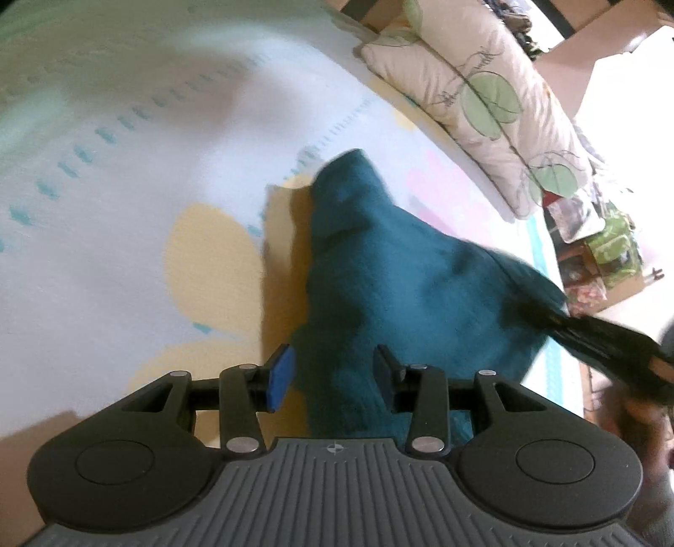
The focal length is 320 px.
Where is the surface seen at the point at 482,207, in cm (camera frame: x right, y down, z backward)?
(28.0, -14.7, -53.8)

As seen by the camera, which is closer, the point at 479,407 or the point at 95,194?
the point at 479,407

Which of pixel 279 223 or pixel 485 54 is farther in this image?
pixel 485 54

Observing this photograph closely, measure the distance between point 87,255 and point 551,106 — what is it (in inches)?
30.89

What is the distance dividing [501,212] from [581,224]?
1.218 m

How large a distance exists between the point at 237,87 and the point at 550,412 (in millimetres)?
364

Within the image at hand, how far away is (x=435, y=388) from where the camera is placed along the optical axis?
85 millimetres

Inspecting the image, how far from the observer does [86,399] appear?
11.9cm

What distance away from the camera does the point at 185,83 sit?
0.770 ft

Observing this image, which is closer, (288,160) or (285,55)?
(288,160)

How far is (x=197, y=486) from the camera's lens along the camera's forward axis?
0.046 m

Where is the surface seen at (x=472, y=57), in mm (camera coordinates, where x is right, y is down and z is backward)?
(261, -439, -442)

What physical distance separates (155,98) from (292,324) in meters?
0.237

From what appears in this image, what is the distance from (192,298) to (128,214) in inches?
2.92

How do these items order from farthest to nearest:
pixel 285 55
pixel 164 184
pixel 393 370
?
pixel 285 55 > pixel 164 184 > pixel 393 370

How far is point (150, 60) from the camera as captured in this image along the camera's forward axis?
218 millimetres

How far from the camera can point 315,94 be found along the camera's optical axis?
359mm

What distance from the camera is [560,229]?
4.517ft

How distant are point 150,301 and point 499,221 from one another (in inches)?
24.39

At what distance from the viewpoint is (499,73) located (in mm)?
441

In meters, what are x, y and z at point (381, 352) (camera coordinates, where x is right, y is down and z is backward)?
(0.018, 0.028, -0.125)

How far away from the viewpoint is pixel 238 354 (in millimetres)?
184

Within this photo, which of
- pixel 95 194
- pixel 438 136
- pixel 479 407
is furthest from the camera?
pixel 438 136
